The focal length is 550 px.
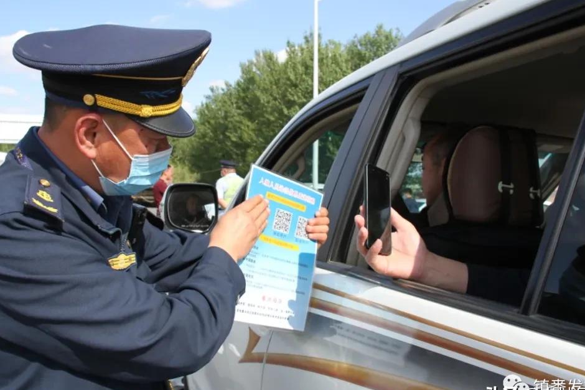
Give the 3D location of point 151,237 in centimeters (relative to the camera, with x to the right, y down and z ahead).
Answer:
(-48, 14, 185)

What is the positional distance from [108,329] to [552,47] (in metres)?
1.26

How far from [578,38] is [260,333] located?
1277mm

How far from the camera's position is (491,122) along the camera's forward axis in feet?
8.81

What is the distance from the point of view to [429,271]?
1703 millimetres

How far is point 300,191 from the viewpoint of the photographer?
5.12ft

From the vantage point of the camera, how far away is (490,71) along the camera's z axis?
1.64 meters

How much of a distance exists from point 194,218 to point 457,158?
4.92 ft

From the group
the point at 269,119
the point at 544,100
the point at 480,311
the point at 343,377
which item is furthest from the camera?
the point at 269,119

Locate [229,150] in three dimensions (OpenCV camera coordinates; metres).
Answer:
(-4.28, -3.02, 37.38)

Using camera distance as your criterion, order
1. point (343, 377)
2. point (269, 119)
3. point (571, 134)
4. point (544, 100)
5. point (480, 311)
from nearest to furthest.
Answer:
1. point (480, 311)
2. point (343, 377)
3. point (544, 100)
4. point (571, 134)
5. point (269, 119)

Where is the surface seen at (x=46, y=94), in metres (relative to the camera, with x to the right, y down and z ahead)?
(-0.61, -0.25, 1.35)

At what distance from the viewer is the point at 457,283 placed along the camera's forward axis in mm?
1669

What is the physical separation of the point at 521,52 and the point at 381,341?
82cm

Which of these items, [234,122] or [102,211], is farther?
[234,122]

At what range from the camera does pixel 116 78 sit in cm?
131

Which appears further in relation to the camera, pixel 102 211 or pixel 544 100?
pixel 544 100

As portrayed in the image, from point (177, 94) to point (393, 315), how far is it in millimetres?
805

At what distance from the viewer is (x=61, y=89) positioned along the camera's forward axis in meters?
1.31

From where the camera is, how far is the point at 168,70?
1.40 m

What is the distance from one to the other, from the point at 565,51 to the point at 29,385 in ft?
5.26

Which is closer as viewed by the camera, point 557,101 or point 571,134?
point 557,101

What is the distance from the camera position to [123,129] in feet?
4.53
